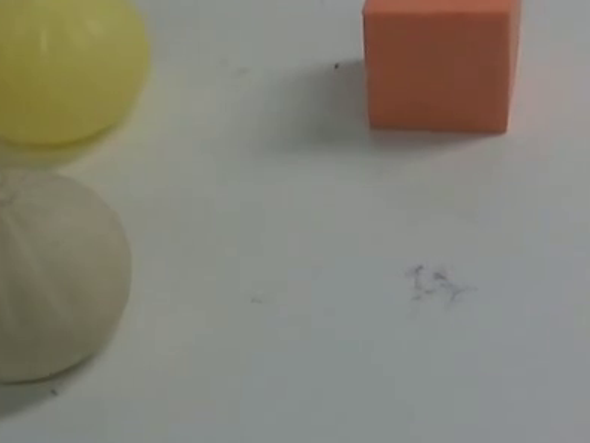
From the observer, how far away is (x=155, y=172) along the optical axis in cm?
36.2

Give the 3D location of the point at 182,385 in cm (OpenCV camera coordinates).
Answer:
(-2.5, 3.7, 30.0)

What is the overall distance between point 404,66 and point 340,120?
0.03 metres

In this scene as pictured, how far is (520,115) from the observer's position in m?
0.36

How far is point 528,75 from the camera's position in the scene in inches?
14.81

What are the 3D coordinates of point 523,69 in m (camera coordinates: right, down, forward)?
(0.060, -0.040, 0.379)

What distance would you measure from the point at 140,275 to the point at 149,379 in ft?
0.12

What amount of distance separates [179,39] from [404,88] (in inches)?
3.39

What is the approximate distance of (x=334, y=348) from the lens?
12.02 inches

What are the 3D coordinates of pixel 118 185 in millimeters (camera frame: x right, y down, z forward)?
(-47, -10, 359)

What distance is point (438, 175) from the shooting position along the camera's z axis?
348mm

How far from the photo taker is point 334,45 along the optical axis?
1.308 feet

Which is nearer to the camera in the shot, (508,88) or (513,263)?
(513,263)

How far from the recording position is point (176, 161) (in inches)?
14.36

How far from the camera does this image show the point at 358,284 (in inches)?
12.62

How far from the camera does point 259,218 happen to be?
34.3 cm

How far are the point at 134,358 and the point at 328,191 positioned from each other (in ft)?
0.23

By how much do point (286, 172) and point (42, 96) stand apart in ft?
0.22
